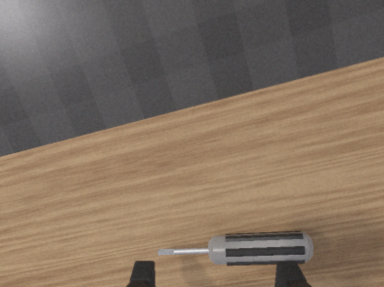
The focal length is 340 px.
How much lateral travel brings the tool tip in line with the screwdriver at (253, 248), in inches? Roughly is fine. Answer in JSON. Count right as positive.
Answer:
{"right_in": 1}
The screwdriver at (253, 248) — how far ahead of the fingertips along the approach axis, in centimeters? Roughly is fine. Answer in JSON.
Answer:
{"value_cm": 3}
